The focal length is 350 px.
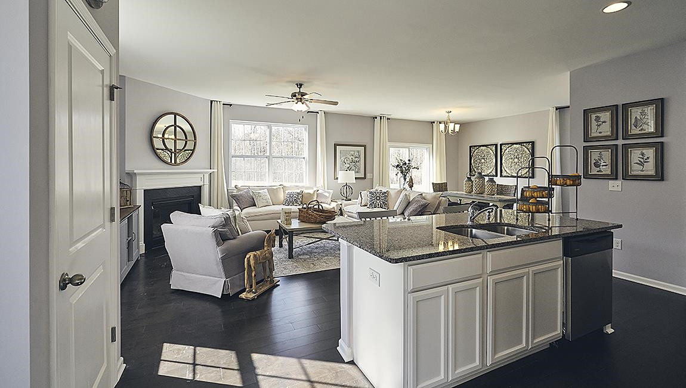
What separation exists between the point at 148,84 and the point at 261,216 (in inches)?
113

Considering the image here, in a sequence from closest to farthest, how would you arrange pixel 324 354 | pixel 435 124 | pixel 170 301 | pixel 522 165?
1. pixel 324 354
2. pixel 170 301
3. pixel 522 165
4. pixel 435 124

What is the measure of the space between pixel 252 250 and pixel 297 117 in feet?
15.7

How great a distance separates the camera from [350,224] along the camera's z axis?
2764 mm

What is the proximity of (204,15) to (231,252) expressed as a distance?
220 cm

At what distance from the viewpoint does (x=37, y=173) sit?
3.90ft

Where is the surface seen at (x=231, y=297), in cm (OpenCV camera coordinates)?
(-114, 106, 361)

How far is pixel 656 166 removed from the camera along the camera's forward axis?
152 inches

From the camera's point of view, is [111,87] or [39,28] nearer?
[39,28]

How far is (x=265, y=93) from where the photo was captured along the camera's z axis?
247 inches

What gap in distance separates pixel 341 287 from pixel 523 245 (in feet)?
4.03

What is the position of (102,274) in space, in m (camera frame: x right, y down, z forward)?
(-1.33, 0.45, 1.95)

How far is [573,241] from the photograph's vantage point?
248 cm

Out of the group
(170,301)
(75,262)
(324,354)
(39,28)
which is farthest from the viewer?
(170,301)

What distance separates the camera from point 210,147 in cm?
706

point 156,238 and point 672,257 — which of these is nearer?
point 672,257

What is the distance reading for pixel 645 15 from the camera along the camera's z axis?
3.05 meters

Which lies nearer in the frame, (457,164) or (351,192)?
(351,192)

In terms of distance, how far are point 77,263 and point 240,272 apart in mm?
2246

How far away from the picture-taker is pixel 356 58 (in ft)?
14.0

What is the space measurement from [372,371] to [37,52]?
2168mm

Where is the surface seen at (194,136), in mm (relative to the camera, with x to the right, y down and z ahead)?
(-2750, -1063, 6547)

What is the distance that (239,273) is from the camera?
373 cm
